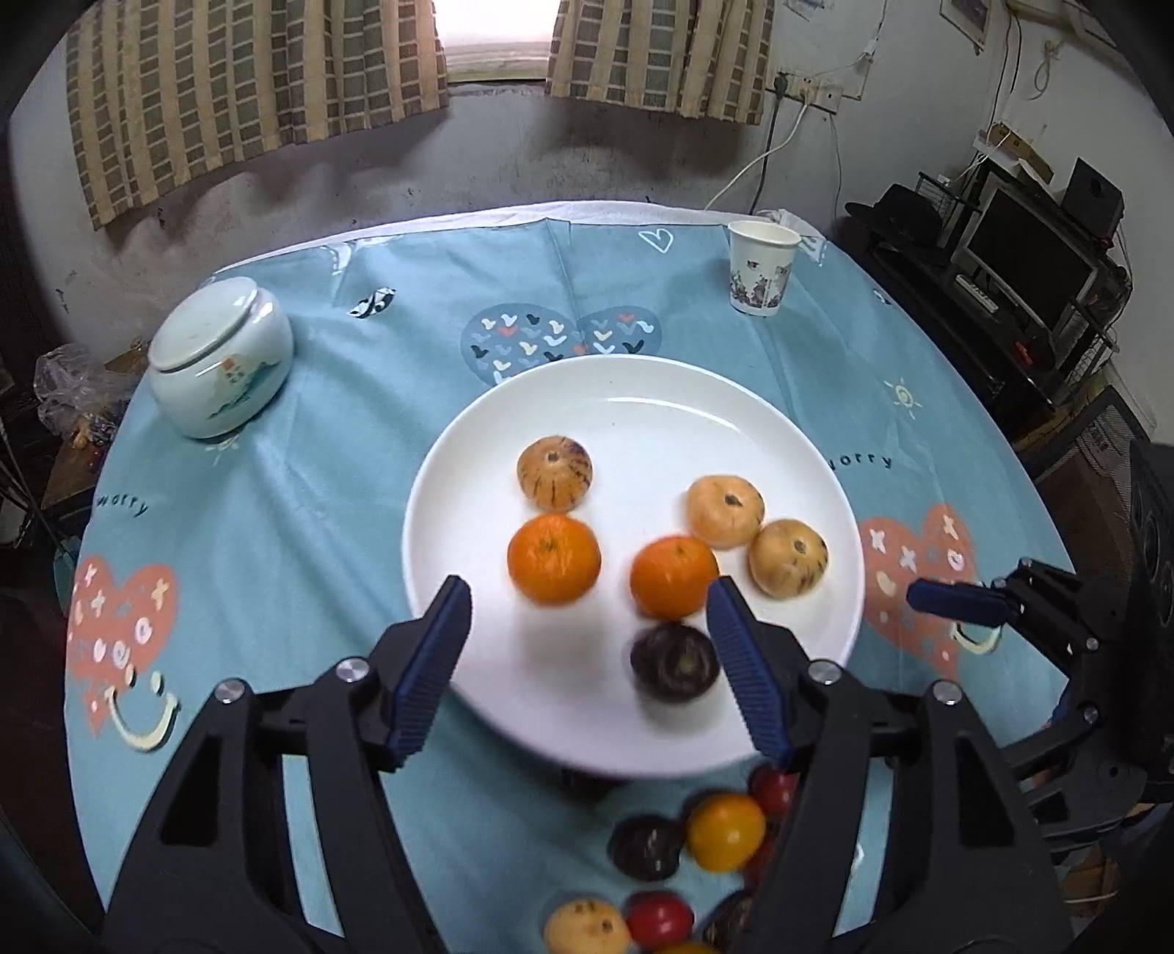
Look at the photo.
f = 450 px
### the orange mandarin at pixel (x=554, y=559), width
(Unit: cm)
It measures about 4.4 cm.

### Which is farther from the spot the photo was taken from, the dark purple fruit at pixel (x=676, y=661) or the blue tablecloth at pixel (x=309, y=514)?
The farther one is the blue tablecloth.

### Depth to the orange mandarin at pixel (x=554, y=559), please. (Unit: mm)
Roughly 204 mm.

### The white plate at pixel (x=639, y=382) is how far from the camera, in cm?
The depth is 30.4 cm.

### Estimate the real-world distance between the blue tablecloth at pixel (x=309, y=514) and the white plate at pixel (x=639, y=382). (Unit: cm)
23.4 cm or so.

